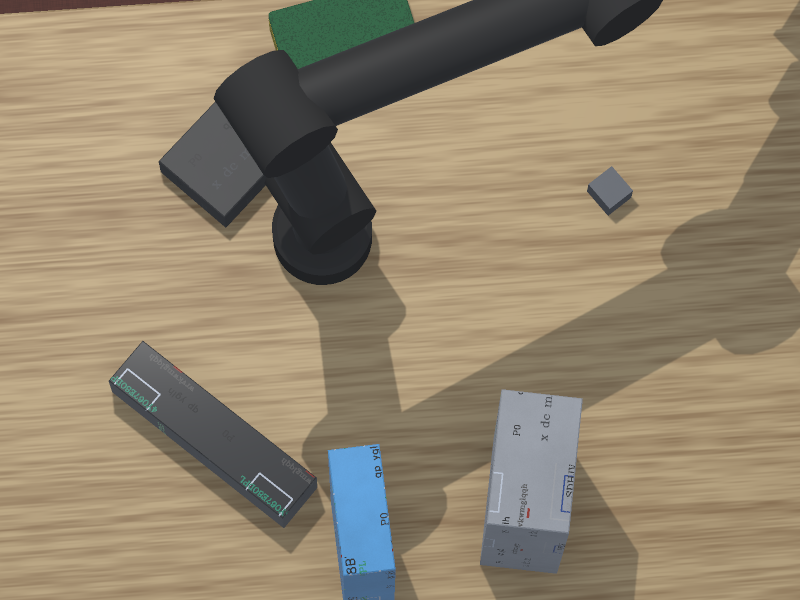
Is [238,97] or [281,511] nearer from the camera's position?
[238,97]

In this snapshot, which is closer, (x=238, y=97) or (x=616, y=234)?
(x=238, y=97)

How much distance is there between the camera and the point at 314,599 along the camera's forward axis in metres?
2.392

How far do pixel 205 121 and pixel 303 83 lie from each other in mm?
358

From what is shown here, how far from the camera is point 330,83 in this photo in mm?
2118

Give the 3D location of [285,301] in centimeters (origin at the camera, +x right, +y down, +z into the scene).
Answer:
(-8.9, 0.1, 245.5)

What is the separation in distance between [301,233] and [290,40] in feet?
0.660

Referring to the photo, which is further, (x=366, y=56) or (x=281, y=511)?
(x=281, y=511)

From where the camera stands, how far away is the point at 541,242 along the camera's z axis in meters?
2.469

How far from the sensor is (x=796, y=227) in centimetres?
247.4

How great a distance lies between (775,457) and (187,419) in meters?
0.450

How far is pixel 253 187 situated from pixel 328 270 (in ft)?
0.298

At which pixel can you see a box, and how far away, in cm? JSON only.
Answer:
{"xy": [214, 167], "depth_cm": 245.3}

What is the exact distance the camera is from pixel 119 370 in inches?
94.50

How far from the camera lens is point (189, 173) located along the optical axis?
245.2cm

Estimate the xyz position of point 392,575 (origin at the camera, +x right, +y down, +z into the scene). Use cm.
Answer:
(-0.5, 19.4, 223.4)

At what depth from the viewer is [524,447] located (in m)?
2.266

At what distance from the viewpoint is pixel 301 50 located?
2476mm
